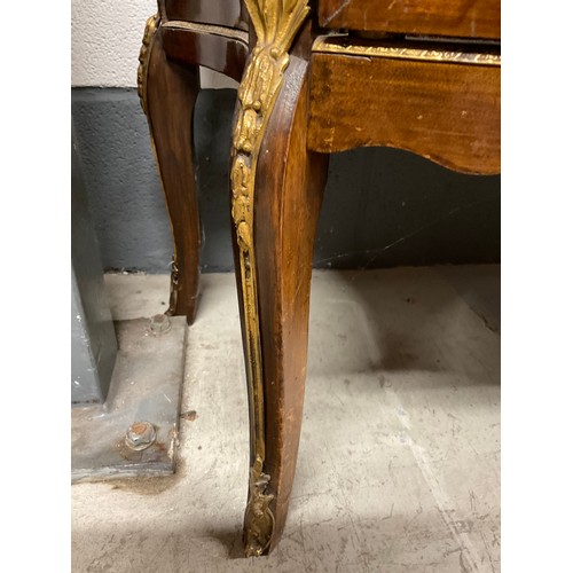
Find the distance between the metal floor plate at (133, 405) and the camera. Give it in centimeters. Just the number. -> 80.3
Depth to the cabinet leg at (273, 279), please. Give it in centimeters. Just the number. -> 54.0
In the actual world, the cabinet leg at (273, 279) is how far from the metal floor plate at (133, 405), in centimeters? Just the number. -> 31.9
